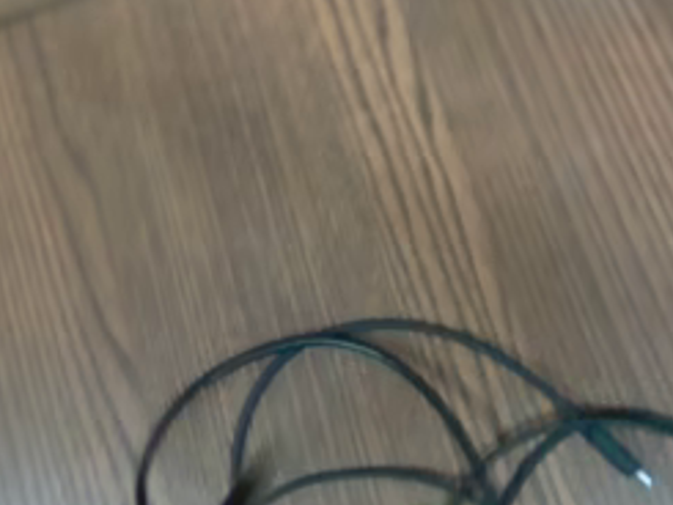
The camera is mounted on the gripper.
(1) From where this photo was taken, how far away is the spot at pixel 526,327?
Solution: Roughly 380 millimetres.
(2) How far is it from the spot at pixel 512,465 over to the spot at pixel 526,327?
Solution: Roughly 57 millimetres.
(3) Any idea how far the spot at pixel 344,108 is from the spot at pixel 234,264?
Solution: Roughly 87 millimetres.
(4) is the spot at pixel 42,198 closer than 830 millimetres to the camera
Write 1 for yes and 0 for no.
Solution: 1
